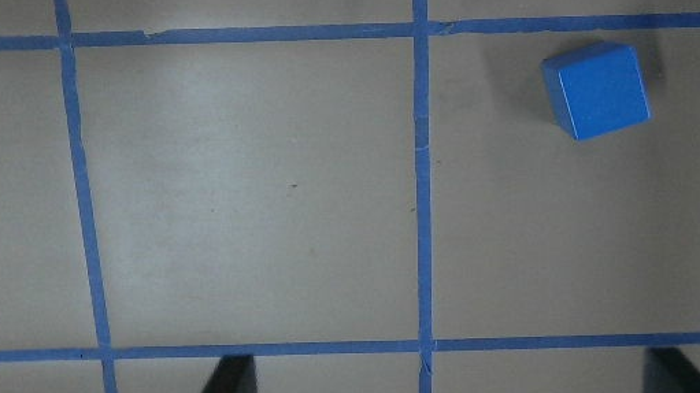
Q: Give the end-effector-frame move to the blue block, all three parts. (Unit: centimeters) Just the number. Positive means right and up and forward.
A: (10.9, 6.5, 24.2)
